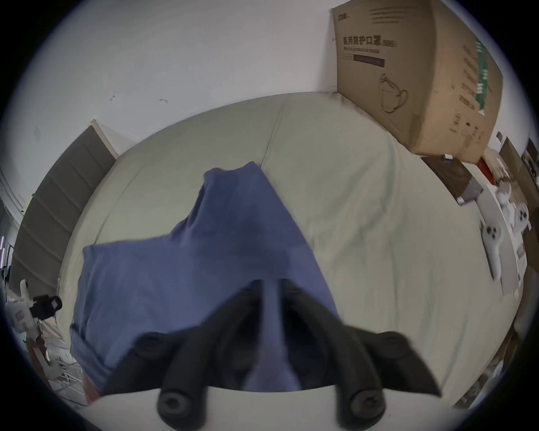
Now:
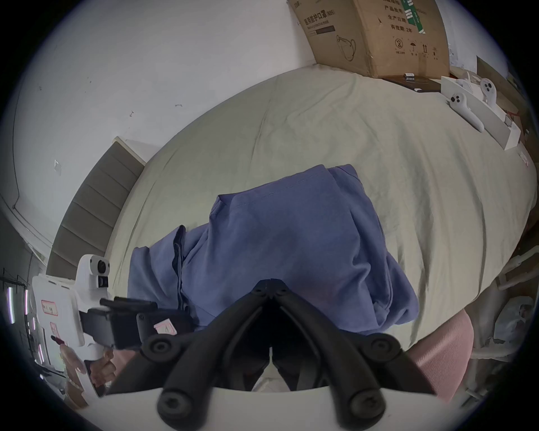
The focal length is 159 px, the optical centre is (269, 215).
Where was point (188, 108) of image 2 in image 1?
[173, 106]
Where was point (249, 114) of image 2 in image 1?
[233, 164]
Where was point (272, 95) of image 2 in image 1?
[274, 135]
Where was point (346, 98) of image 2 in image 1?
[383, 205]
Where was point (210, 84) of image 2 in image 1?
[205, 83]
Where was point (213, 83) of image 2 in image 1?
[208, 83]
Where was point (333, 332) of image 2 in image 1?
on the gripper
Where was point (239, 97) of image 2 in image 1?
[233, 111]
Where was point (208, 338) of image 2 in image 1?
on the gripper
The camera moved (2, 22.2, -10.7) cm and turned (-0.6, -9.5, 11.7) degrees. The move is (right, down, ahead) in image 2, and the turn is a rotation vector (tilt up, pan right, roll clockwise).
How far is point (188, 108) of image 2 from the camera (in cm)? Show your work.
Same point in image 1: (173, 106)
Lens distortion: too large to triangulate
Estimated depth ≈ 81.0 cm
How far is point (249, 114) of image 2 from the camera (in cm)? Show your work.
Same point in image 1: (233, 164)
Lens distortion: too large to triangulate
Estimated depth ≈ 44.2 cm
